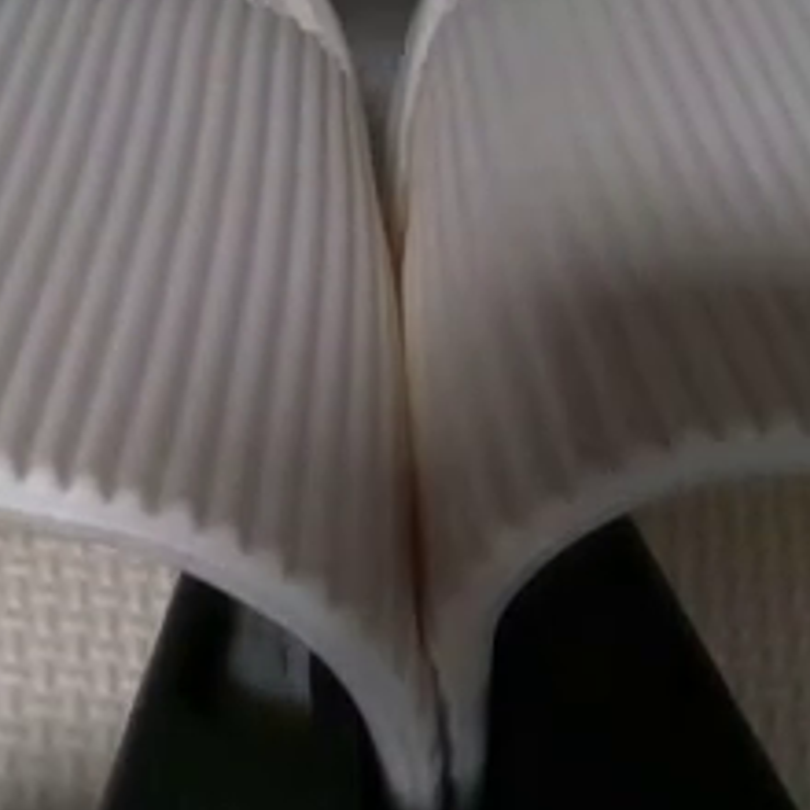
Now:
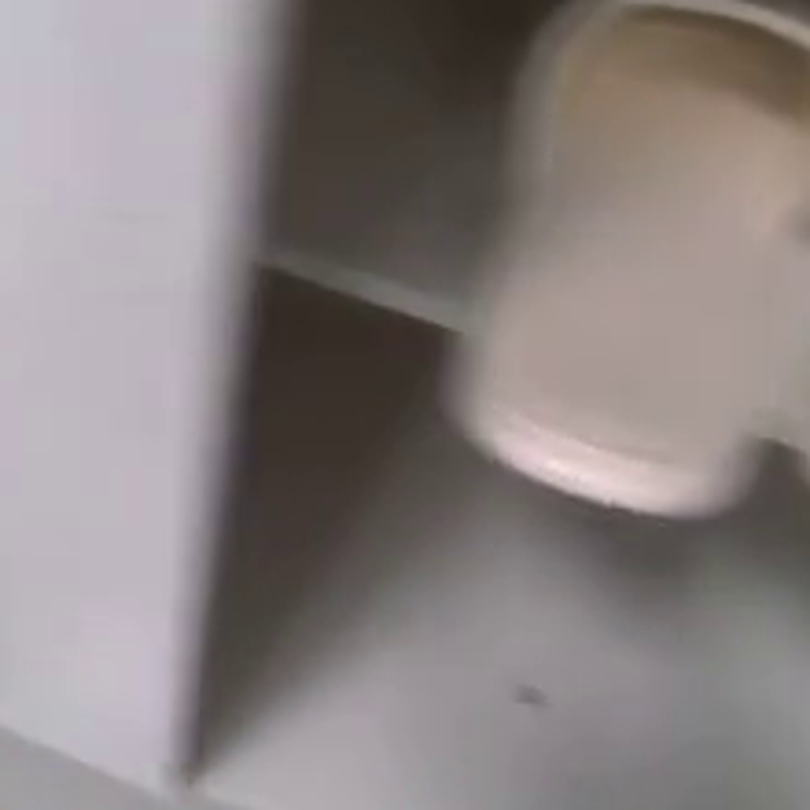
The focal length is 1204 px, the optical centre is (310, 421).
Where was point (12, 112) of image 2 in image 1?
out of view
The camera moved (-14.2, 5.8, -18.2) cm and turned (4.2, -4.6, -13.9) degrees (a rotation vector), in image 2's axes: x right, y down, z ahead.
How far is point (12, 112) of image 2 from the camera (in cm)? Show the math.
Same point in image 1: out of view, so can't triangulate
Depth ≈ 23.4 cm
